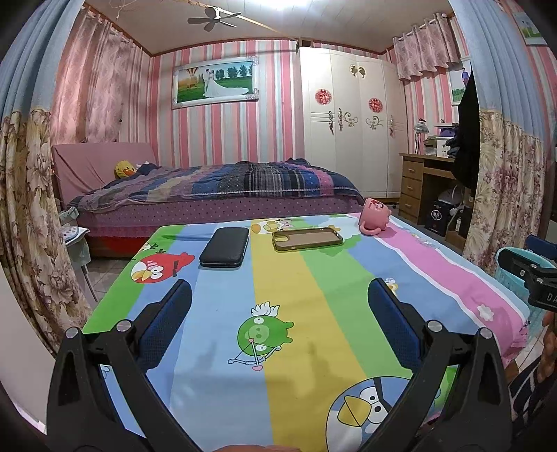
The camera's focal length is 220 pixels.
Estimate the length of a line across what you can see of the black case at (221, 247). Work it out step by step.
True span ≈ 8.5 cm
Edges: (205, 247), (246, 247)
Span in pixels = 246 - 205 = 41 px
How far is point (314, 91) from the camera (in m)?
2.316
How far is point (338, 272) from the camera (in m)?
0.353
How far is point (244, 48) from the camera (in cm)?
251.4
